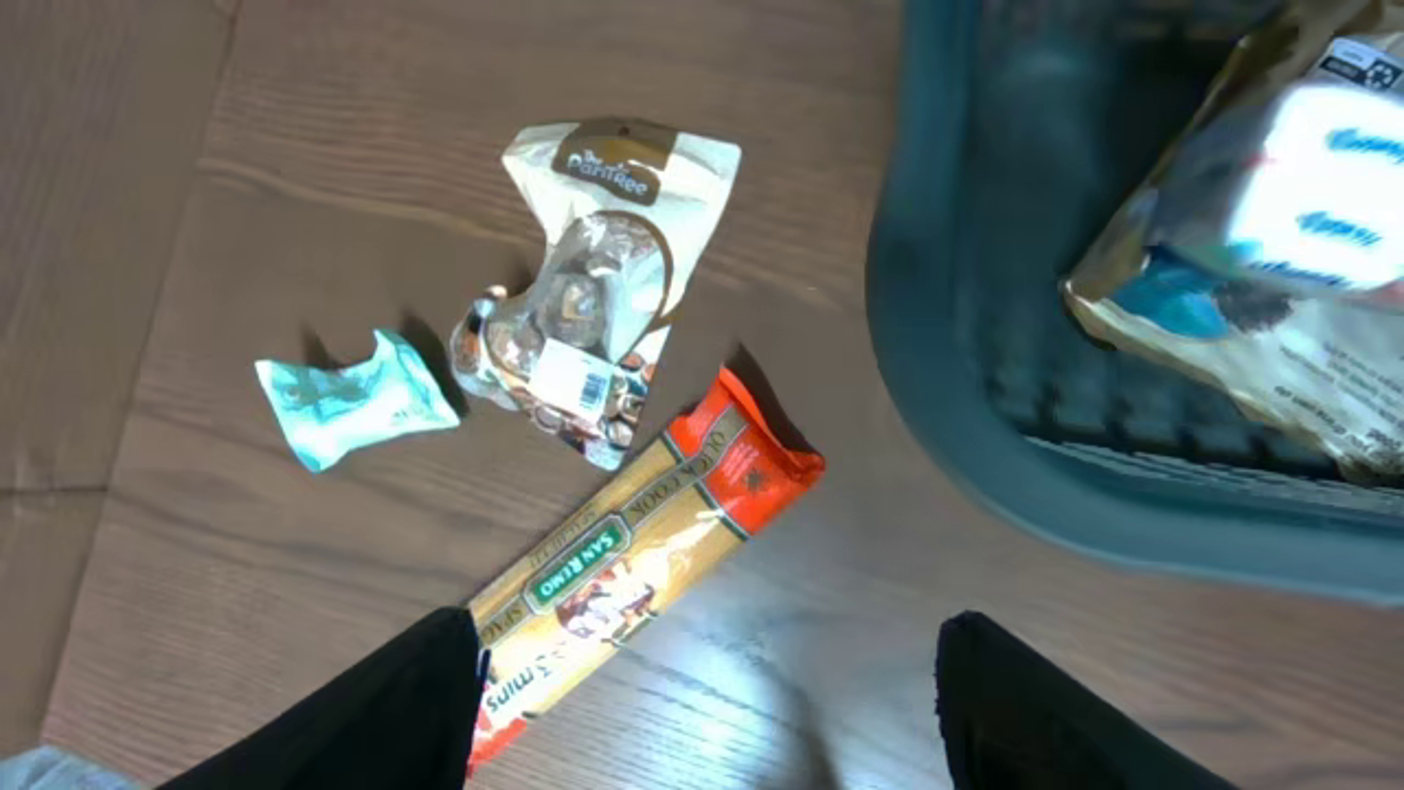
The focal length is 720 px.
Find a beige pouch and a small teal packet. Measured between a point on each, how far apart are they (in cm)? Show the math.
Beige pouch: pixel (586, 286), depth ≈ 46.3 cm
Small teal packet: pixel (352, 400), depth ≈ 47.6 cm
Difference in the image plane ≈ 17.7 cm
Depth difference = 47.6 − 46.3 = 1.3 cm
Distance = √(difference in the image plane² + depth difference²) = √(17.7² + 1.3²) = 17.7 cm
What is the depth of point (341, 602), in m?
0.50
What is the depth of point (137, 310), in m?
0.54
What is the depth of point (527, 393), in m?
0.45
